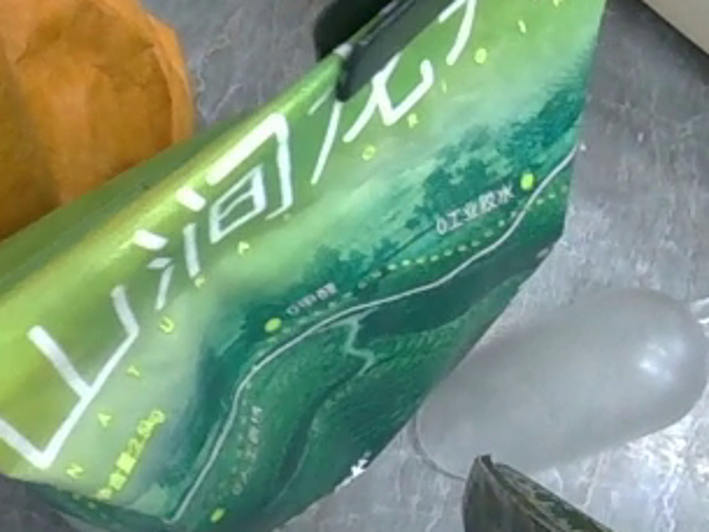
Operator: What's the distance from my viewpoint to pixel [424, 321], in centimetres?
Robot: 31.4 centimetres from the camera.
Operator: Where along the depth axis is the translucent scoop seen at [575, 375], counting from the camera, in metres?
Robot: I'd estimate 0.408 metres.
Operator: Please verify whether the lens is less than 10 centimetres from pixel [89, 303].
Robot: no
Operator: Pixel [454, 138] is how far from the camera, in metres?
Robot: It's about 0.274 metres away.
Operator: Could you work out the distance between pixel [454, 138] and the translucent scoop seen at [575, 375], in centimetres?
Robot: That's roughly 16.6 centimetres.
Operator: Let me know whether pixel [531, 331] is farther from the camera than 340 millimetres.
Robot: yes
